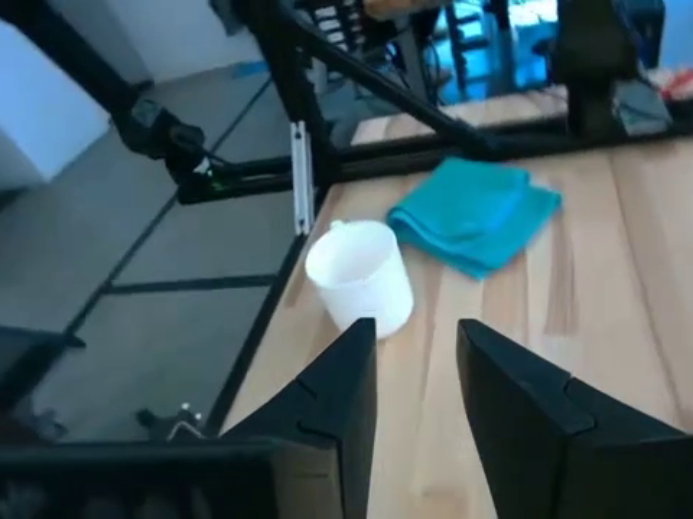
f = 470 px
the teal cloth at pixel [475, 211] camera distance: 0.532 meters
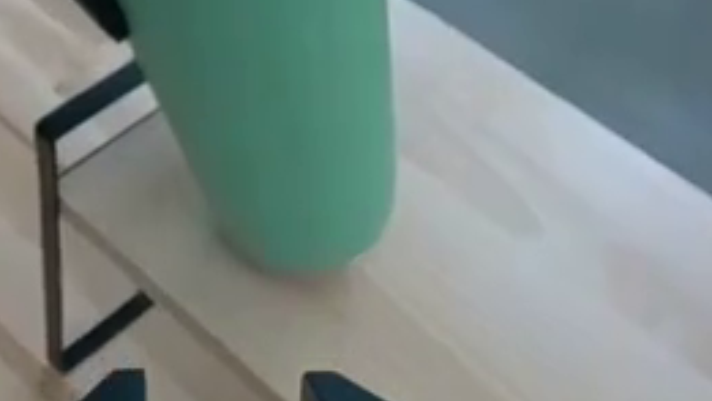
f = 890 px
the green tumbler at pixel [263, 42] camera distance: 0.244 meters
